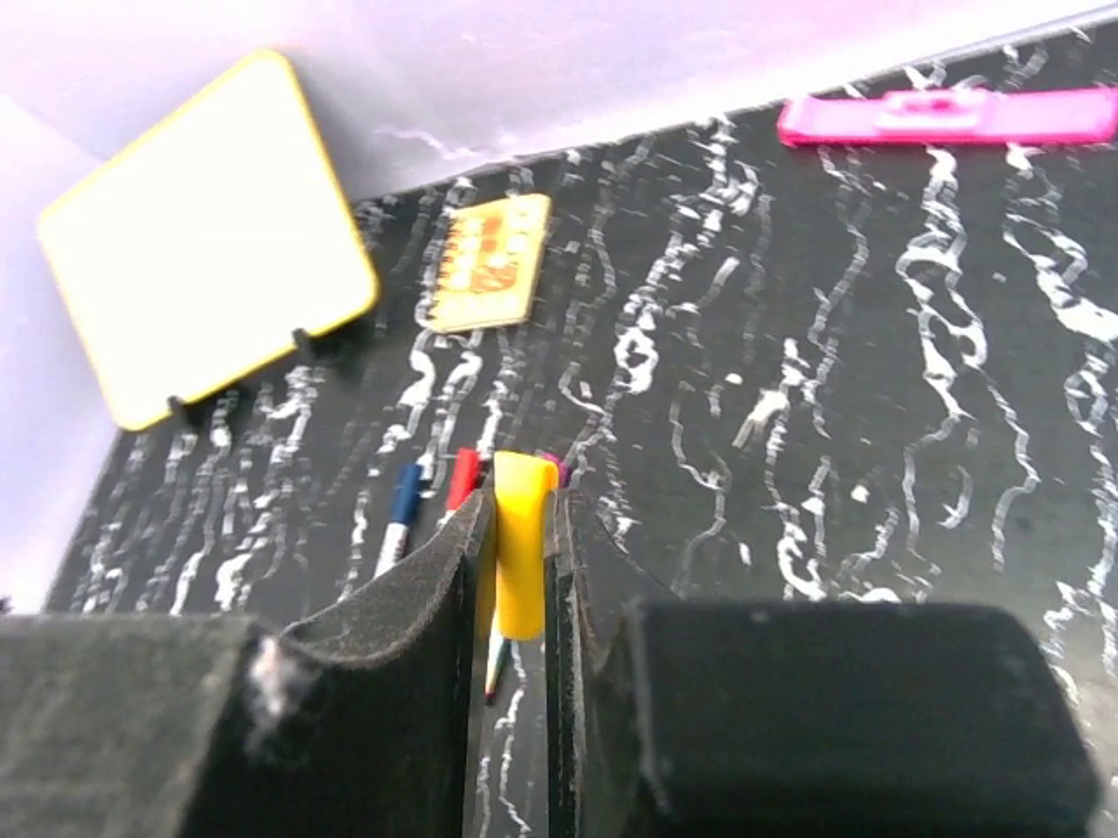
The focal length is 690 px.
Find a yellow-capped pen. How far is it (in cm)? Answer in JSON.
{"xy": [526, 479], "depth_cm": 14.2}
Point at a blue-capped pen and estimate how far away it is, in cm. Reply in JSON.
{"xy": [406, 501], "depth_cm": 43.9}
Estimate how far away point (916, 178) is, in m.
0.362
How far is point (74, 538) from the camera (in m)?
0.647
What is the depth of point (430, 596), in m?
0.085
